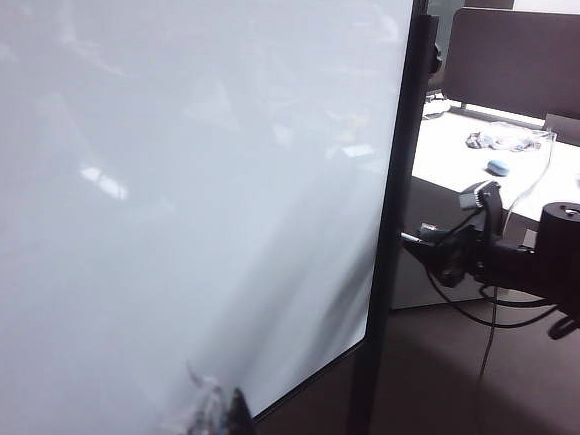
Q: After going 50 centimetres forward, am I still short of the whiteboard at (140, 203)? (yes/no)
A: no
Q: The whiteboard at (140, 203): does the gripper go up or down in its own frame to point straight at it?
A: down
